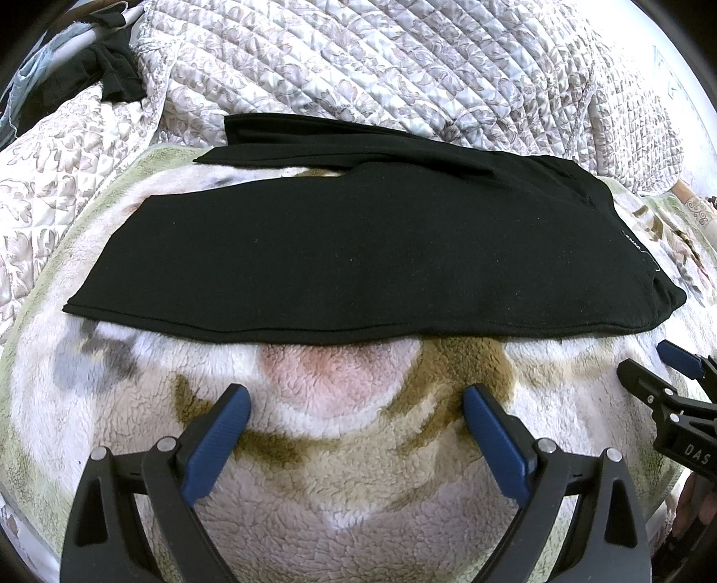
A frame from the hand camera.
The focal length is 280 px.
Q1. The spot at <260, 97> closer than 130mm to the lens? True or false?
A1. false

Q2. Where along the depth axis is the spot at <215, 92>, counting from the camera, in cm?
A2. approx. 27.8cm

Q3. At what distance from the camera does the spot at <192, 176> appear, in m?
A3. approx. 0.252m

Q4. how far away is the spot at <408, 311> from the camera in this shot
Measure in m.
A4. approx. 0.134m

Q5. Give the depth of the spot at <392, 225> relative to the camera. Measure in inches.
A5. approx. 7.1in

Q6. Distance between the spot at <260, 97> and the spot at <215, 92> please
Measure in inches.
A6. approx. 2.9in

